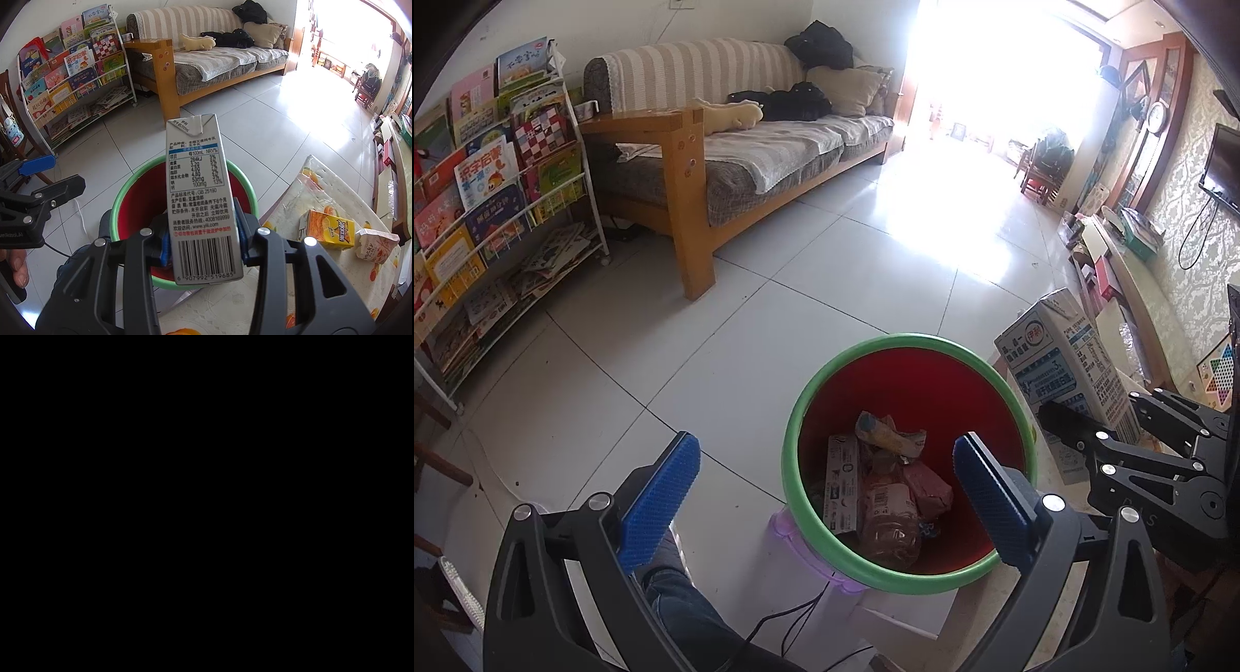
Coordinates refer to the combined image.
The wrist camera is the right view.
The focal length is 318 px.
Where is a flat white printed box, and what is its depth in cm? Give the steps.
Position in the image: (844, 487)
Endpoints: (824, 484), (860, 485)
Size in the image = sqrt((860 - 824)^2 + (485 - 484)^2) = 36 px
Physical size ≈ 3.9 cm
Distance = focal length * physical size / size in the image = 318 * 3.9 / 36 = 34.5 cm
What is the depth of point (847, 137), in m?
1.275
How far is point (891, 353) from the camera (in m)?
0.325
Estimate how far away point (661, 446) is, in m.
0.654
